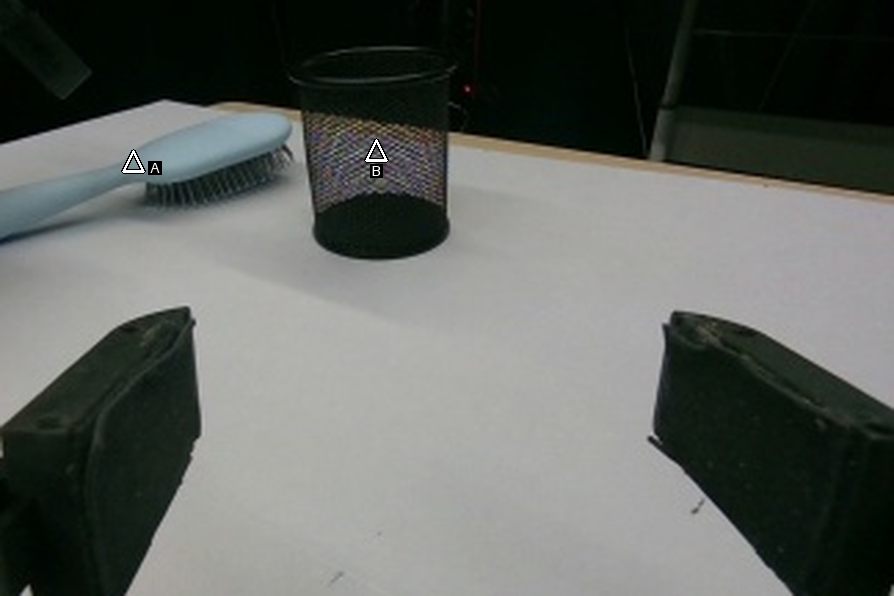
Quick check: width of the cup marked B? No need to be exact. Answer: A grasp on the cup marked B requires a jaw opening of about 3 inches.
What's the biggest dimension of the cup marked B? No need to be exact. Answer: Taking its longest dimension, the cup marked B measures about 5 inches.
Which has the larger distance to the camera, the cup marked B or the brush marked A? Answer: Of the cup marked B and the brush marked A, the one farther from the camera is the brush.
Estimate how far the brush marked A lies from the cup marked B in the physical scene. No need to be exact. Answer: Between the cup marked B and the brush marked A, the distance is 7 inches.
